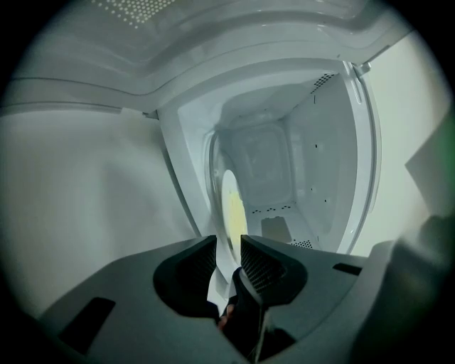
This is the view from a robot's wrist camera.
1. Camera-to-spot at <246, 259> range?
8.6 cm
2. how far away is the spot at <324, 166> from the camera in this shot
17.2 cm
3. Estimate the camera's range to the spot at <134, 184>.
8.2 cm
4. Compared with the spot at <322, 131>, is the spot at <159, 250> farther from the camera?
no
